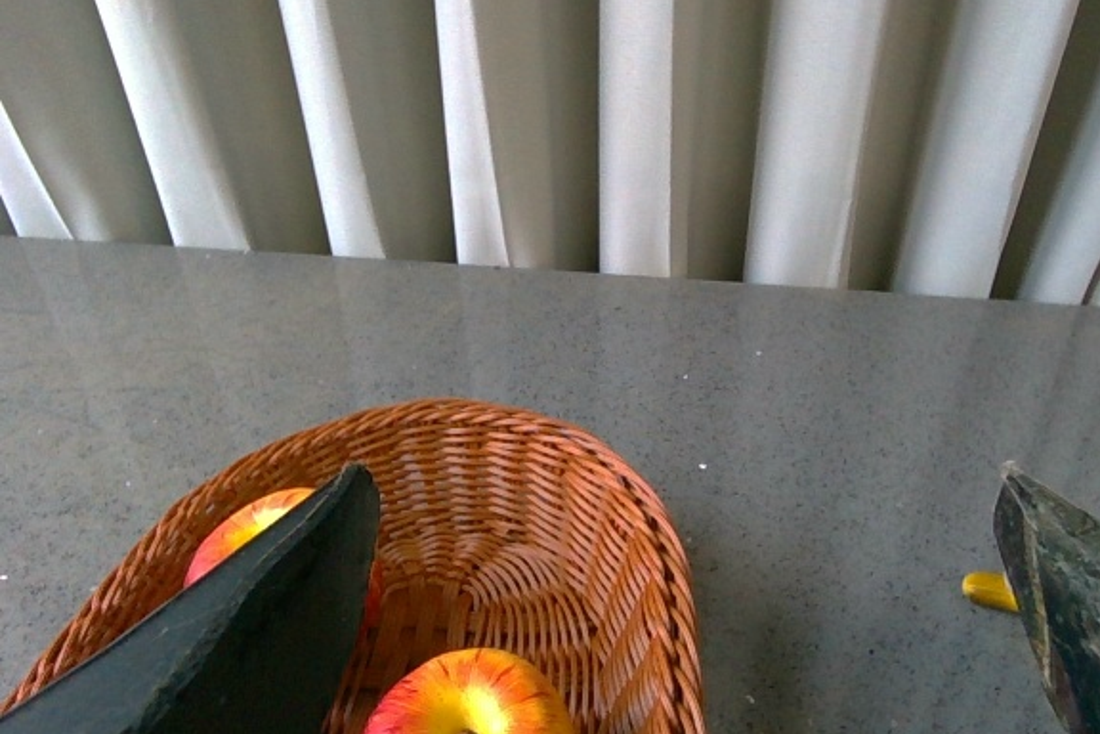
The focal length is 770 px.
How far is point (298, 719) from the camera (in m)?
0.081
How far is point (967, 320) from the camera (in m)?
0.621
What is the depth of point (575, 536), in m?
0.373
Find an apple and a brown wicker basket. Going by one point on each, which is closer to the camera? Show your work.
Apple: pixel (472, 713), depth ~ 24.8 cm
Brown wicker basket: pixel (524, 541), depth ~ 39.3 cm
Comparison: 24.8 < 39.3
Closer: apple
